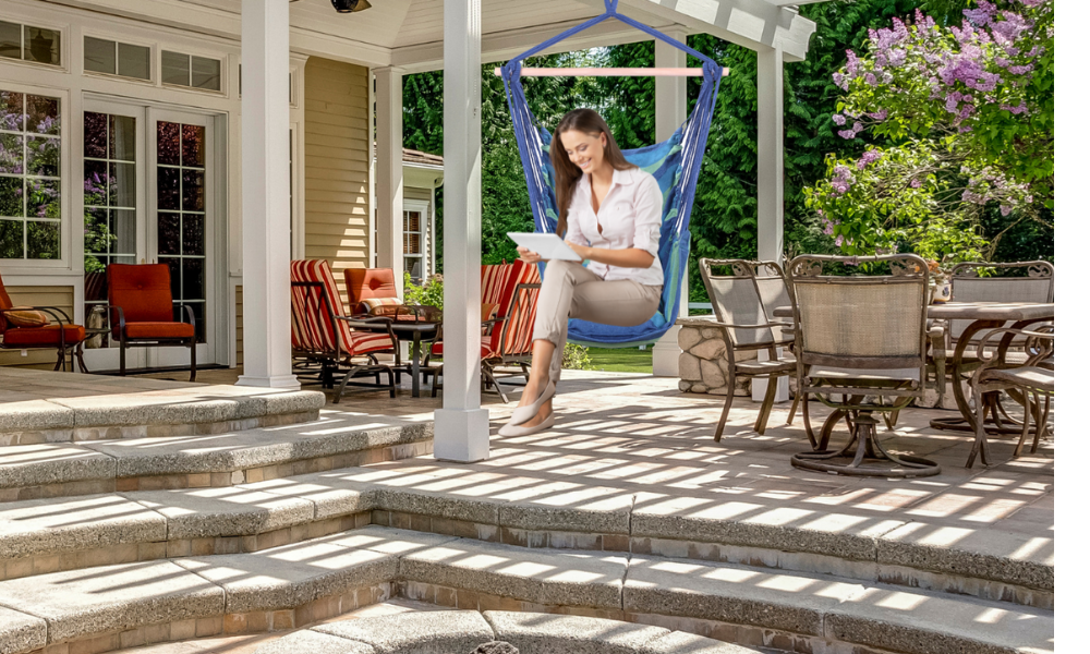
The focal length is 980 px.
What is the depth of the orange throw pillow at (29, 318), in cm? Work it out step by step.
Edges: (5, 317), (48, 319)
Actual size ~ 30.1 cm
Apparent size = sqrt((48 - 5)**2 + (319 - 317)**2) = 43 px
Depth = focal length * actual size / apparent size = 980 * 30.1 / 43 = 686.0 cm
